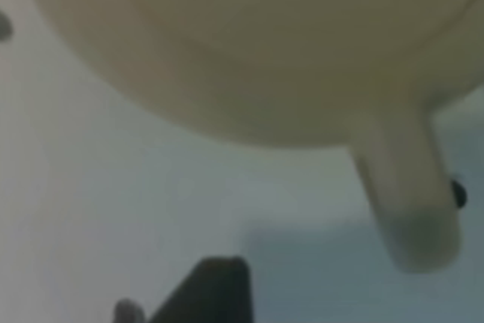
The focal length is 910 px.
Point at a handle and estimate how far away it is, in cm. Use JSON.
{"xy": [407, 201], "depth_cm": 13.1}
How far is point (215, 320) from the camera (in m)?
0.10
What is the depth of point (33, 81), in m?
0.18
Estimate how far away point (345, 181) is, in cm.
18.8
